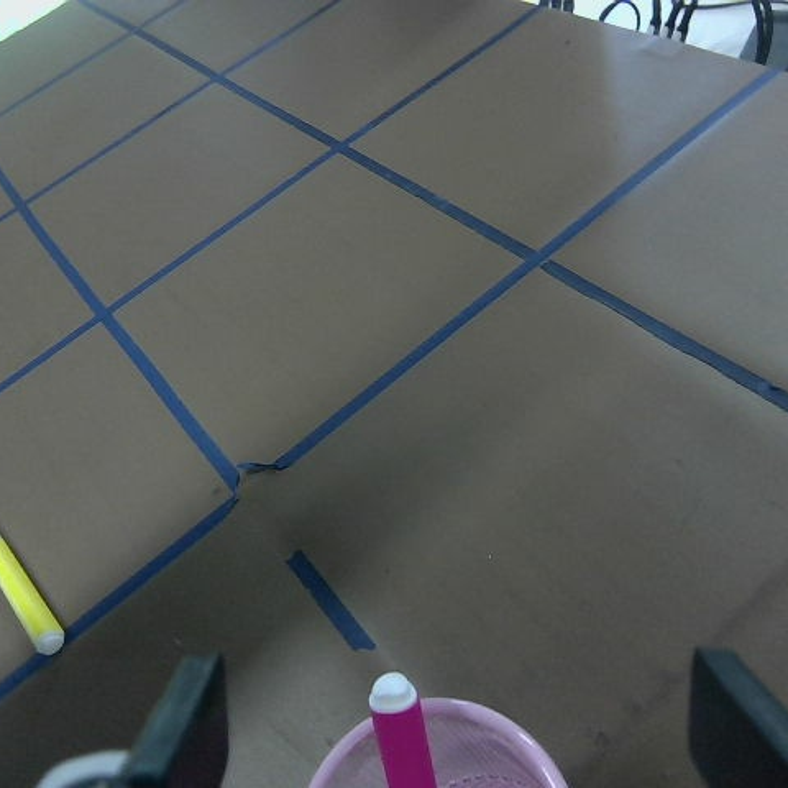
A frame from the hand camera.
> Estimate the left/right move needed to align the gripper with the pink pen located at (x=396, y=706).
1.3 cm to the left
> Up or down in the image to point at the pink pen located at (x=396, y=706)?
Down
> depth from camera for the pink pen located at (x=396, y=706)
23.9 cm
